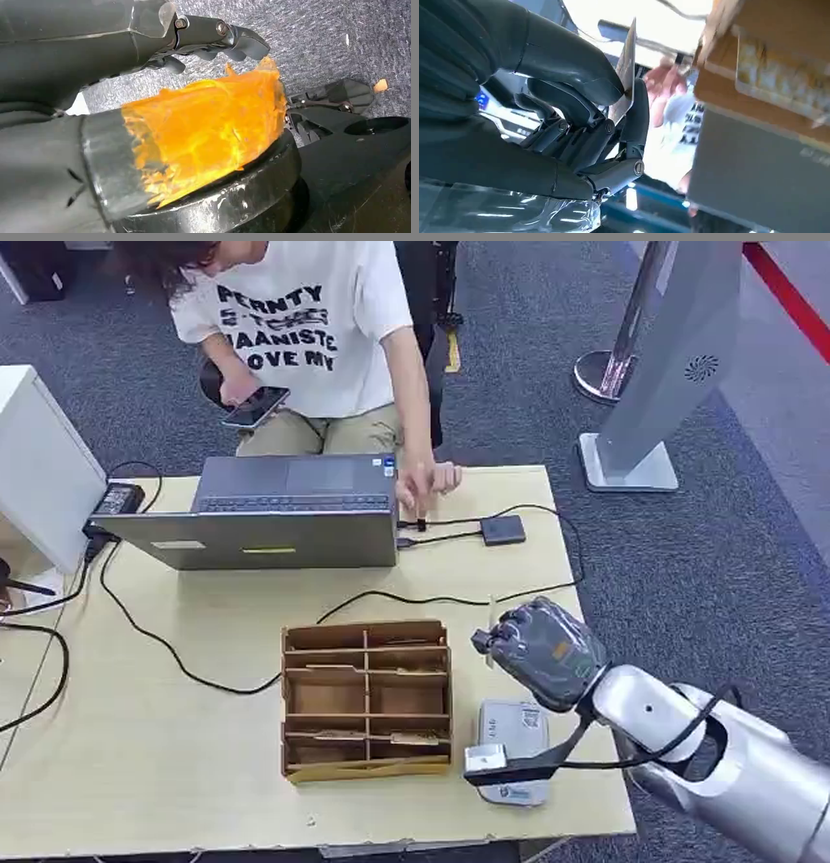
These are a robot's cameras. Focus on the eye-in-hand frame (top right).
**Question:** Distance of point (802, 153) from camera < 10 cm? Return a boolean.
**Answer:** False

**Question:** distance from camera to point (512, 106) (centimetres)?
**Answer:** 105.7 cm

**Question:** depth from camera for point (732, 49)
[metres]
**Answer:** 0.138 m

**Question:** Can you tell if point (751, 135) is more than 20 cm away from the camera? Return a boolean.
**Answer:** True

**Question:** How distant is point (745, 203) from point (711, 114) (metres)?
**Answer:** 0.125 m

